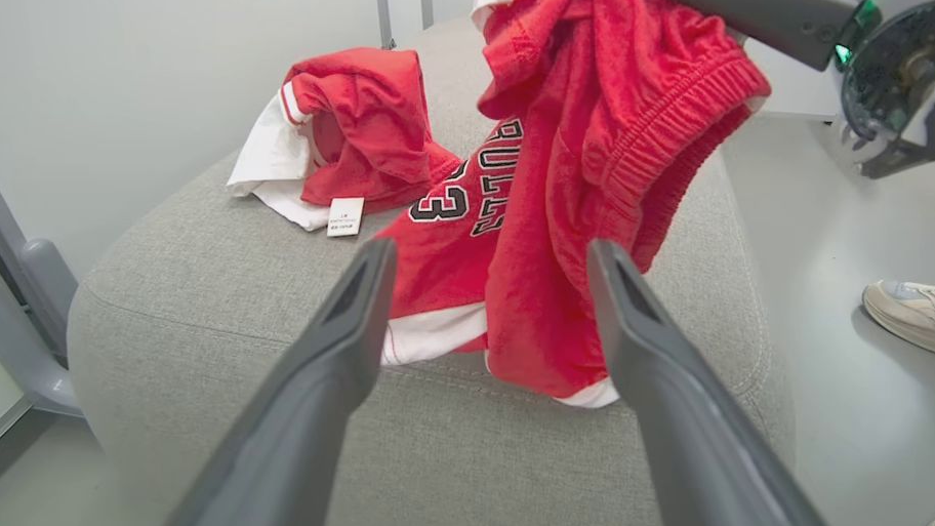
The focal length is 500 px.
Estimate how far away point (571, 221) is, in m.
0.201
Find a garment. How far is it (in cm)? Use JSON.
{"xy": [340, 145], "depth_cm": 39.0}
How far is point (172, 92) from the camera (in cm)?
75.2
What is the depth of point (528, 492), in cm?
29.8
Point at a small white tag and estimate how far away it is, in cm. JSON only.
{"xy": [346, 206], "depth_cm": 37.9}
